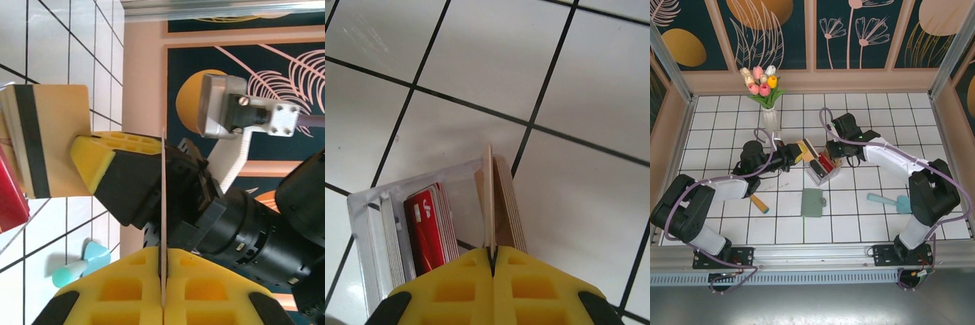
Query: Need depth of the spot at (219, 16) from the camera. [metres] Answer in JSON.
Result: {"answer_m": 0.718}
Query: From where this photo was taken, how far away is the spot at (216, 209)? [metres] Answer in JSON.
Result: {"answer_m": 0.159}
Query: Going by depth from the camera, is the spot at (320, 240) the nearer one relative to the spot at (186, 294)? Answer in JSON.
Result: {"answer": false}
Query: The spot at (16, 303): more than 0.2 meters from the lens or not? Answer in JSON.
Result: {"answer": true}
